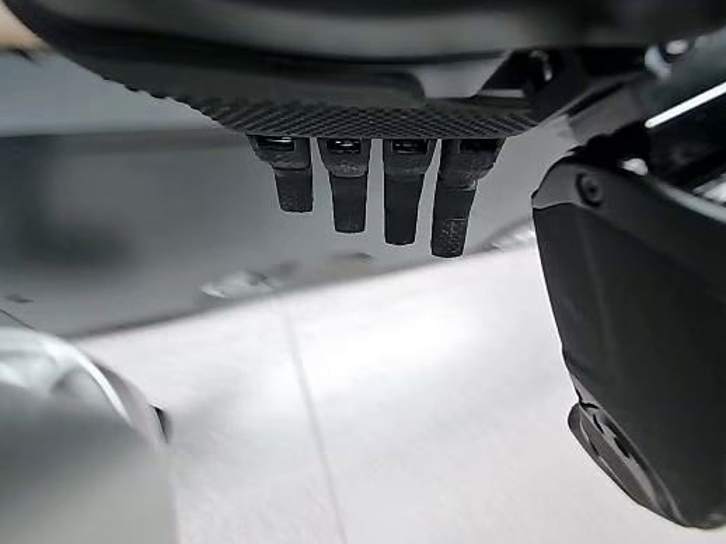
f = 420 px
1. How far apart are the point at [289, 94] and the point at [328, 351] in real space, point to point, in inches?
21.6 in
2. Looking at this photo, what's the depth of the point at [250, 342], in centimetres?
56.4 cm
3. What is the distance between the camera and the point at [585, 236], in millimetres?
74 mm
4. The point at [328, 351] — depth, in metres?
0.596 m
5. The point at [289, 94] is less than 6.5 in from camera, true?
yes
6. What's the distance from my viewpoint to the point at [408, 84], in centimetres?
6.6 cm
